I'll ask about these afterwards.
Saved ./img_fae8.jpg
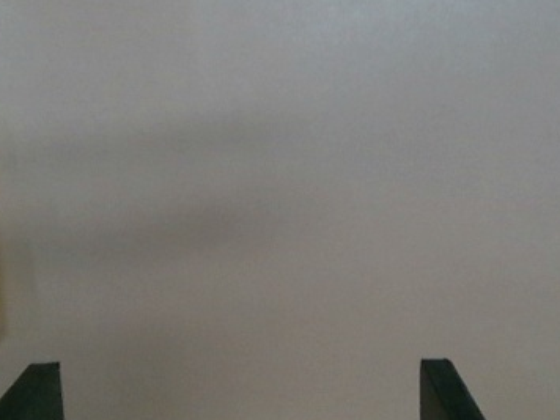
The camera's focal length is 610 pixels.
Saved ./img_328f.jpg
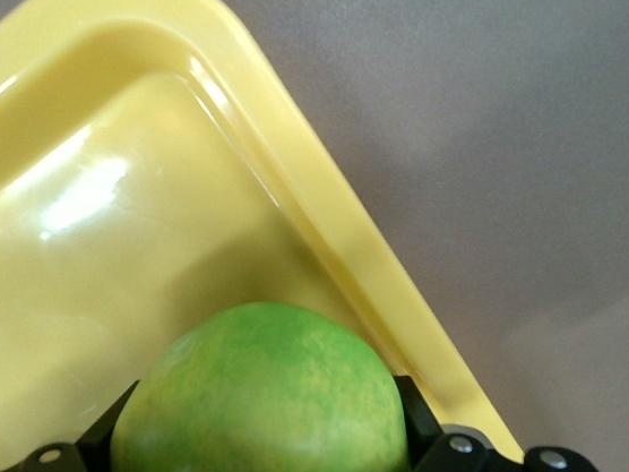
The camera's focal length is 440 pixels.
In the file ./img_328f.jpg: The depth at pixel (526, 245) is 6.4 inches.
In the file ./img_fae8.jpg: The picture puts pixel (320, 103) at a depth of 24.9 inches.
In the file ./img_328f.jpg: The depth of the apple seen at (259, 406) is 3.9 inches.
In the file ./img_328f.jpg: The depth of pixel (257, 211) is 5.8 inches.
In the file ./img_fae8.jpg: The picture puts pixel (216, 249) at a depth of 26.7 inches.
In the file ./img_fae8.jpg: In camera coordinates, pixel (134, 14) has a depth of 24.1 inches.
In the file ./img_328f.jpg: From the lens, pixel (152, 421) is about 4.1 inches away.
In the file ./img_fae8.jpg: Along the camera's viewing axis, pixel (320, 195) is 26.0 inches out.
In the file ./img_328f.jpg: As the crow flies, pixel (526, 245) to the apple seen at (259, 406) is 4.6 inches.
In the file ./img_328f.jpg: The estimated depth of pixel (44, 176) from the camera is 5.6 inches.
